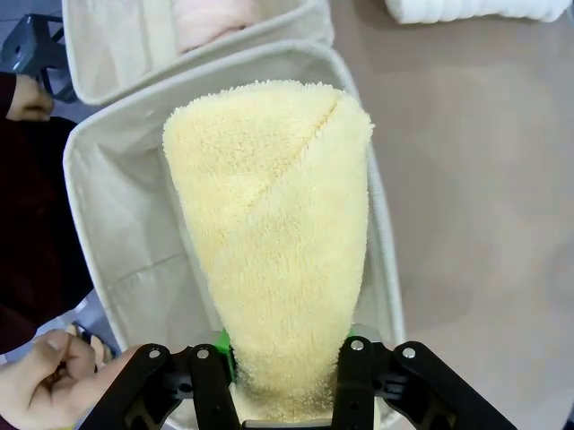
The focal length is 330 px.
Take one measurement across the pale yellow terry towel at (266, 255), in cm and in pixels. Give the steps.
Real span ~ 5.6 cm
Endpoints: (205, 273), (366, 228)
Apparent span = sqrt((366 - 205)**2 + (273 - 228)**2) = 167 px
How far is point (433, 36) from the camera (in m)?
0.270
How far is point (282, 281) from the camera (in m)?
0.098
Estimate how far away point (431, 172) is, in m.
0.299
